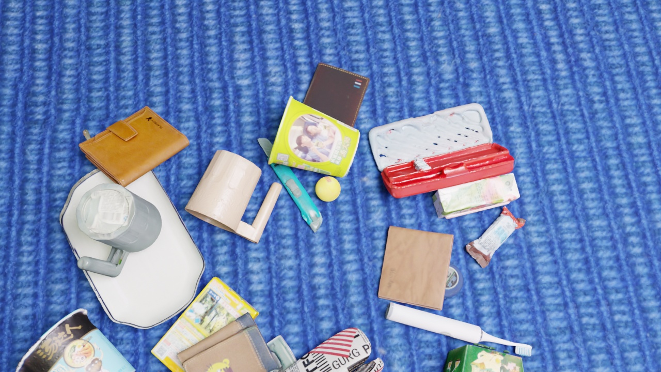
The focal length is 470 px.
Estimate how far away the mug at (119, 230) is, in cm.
66.8
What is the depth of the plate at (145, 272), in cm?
73.4
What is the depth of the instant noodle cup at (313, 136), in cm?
74.5
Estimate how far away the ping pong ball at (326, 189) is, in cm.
75.6
